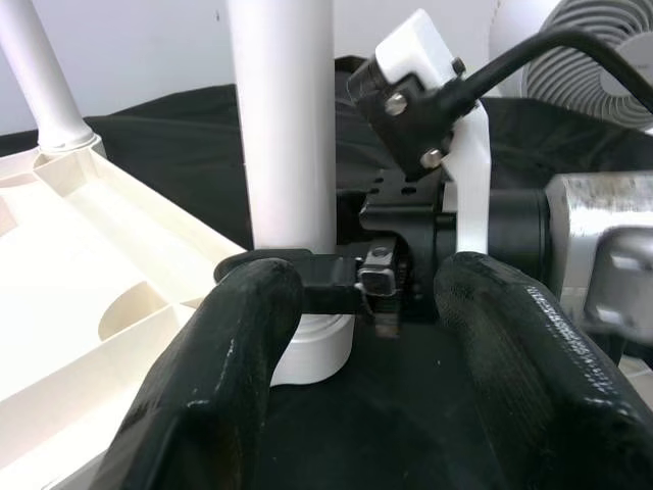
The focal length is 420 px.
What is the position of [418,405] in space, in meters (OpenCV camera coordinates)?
(0.040, 0.072, 0.187)

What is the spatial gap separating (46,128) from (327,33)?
1.190 feet

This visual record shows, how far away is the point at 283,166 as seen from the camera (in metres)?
0.17

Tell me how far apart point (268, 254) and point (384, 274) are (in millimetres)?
51

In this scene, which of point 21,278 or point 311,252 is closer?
point 311,252

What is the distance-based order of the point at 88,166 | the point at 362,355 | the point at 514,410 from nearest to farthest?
the point at 514,410, the point at 362,355, the point at 88,166

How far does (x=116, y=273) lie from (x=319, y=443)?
15.8 cm

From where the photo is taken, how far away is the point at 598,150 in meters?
0.43

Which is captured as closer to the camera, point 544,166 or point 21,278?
point 21,278

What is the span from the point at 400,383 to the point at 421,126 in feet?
0.40

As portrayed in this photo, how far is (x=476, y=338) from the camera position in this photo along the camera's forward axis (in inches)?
3.09

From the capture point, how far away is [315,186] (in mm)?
173

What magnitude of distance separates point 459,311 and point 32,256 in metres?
0.29

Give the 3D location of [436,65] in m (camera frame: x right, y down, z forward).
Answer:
(0.032, -0.054, 0.125)

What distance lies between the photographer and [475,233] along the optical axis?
14.3 centimetres

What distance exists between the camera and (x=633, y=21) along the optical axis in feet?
1.38

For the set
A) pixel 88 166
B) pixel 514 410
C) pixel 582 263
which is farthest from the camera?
pixel 88 166

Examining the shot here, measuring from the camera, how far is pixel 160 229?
0.911 ft

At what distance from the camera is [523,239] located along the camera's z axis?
0.14m

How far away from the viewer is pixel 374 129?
0.457ft

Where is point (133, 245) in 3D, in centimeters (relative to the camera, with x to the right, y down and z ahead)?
(-12.6, 0.0, 26.6)

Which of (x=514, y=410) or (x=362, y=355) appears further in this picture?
(x=362, y=355)

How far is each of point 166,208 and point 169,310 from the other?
0.341ft
